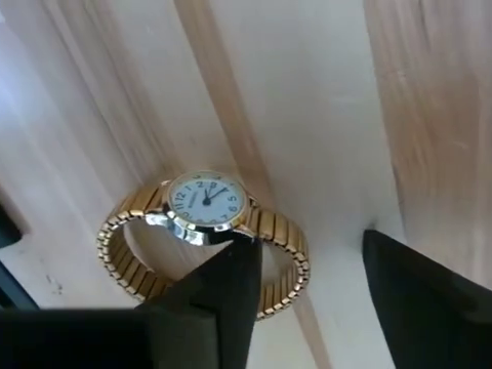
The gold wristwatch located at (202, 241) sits 1.6 in from the gripper's fingertips.
